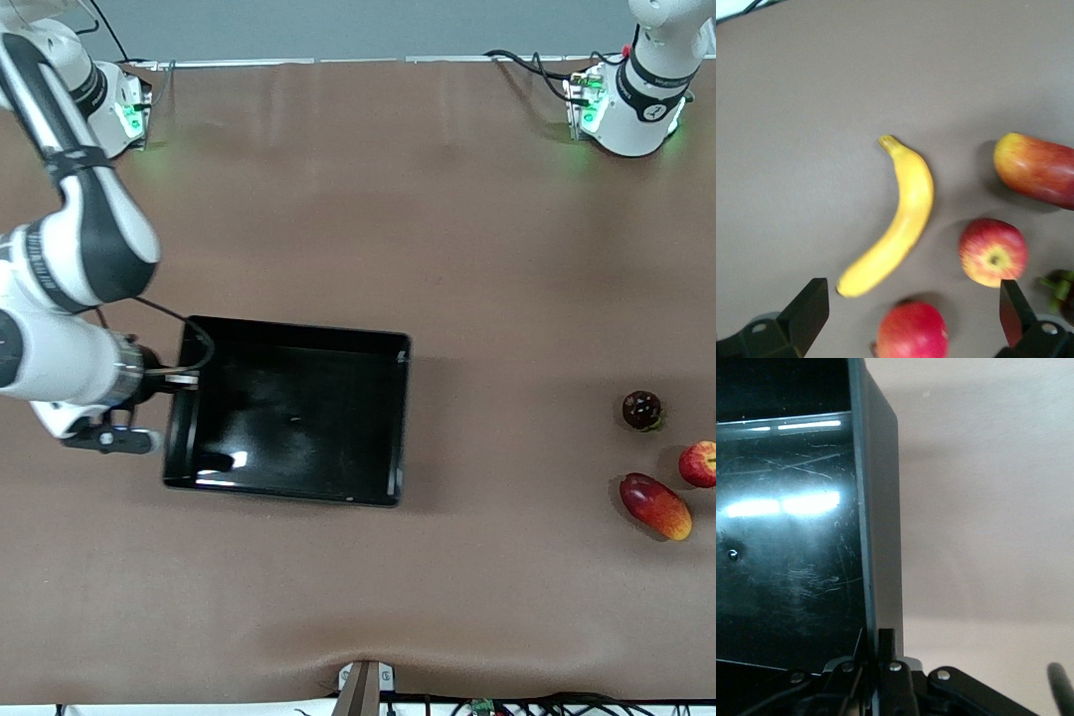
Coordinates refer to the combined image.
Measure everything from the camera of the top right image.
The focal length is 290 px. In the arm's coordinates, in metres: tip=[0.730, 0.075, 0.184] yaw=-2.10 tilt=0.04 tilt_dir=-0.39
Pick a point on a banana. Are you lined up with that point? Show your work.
Banana: at (896, 222)
Where the gripper would land: (925, 228)
Offset right in the picture ≈ -0.030 m
Offset up in the picture ≈ 0.014 m
Picture right, in the arm's axes = (cos(yaw), sin(yaw)) = (cos(-2.10), sin(-2.10)) = (-0.505, -0.863)
Picture up, in the arm's axes = (-sin(yaw), cos(yaw)) = (0.863, -0.505)
Move = offset right × picture right + offset up × picture up = -0.030 × (-0.505, -0.863) + 0.014 × (0.863, -0.505) = (0.027, 0.019) m
Goal = tip + move = (0.730, 0.075) + (0.027, 0.019) = (0.757, 0.094) m
Length of the move = √(0.027² + 0.019²) = 0.033 m
Lined up (within 0.02 m)? 0.033 ≥ 0.02, so no
